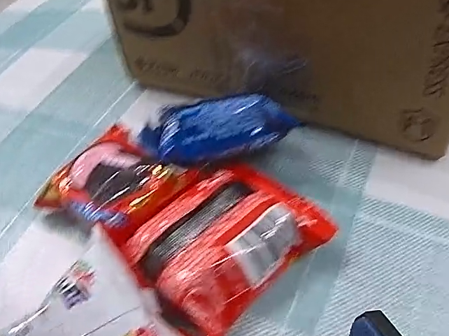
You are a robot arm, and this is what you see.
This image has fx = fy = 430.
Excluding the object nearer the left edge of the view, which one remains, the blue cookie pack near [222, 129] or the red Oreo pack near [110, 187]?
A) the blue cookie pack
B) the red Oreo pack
A) the blue cookie pack
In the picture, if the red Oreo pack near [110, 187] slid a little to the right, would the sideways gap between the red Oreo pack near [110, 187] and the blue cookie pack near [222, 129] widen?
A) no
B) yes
A) no
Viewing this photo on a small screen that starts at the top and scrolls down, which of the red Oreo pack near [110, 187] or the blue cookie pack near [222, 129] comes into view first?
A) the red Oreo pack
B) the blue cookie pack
B) the blue cookie pack
